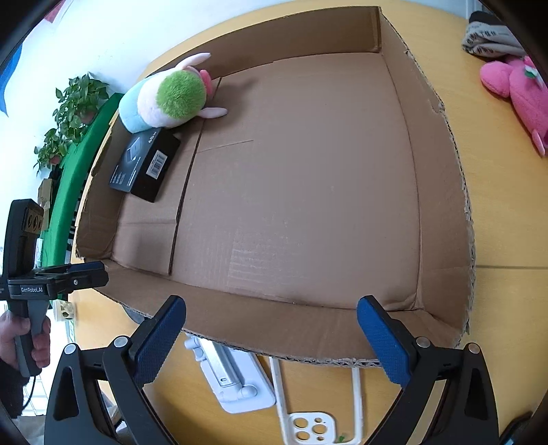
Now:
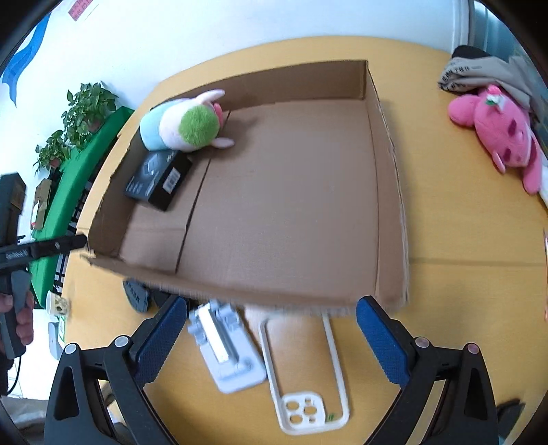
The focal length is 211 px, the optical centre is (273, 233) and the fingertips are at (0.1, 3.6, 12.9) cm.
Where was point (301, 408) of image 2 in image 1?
[309, 426]
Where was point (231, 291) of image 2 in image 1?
[233, 295]
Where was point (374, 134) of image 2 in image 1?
[400, 91]
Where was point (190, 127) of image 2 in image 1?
[169, 96]
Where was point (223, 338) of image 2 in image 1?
[225, 361]
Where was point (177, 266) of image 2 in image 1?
[170, 267]
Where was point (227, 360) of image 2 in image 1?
[231, 384]
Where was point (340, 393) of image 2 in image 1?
[356, 415]
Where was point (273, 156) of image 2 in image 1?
[275, 122]
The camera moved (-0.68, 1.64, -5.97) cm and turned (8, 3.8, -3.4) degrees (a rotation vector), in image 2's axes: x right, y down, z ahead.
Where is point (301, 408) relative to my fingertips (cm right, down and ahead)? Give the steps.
Same point in image 1: (309, 426)
Lens distortion: too large to triangulate
Depth ~ 16.7 cm
Right of the camera ~ 3.0 cm
Down from the camera ~ 18.7 cm
From the fingertips = (right, down, depth) - fingertips = (3.0, 18.7, 16.7) - (0.1, 3.6, 12.9) = (2.9, 15.1, 3.8) cm
Between the fingers? no
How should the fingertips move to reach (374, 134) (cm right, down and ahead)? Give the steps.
Same point in image 1: (400, 91)
Lens distortion: too large to triangulate
Depth ~ 24.4 cm
Right of the camera ~ 13.9 cm
Down from the camera ~ -13.7 cm
From the fingertips = (right, down, depth) - fingertips = (13.9, -13.7, 24.4) - (0.1, 3.6, 12.9) = (13.8, -17.3, 11.5) cm
Between the fingers? no
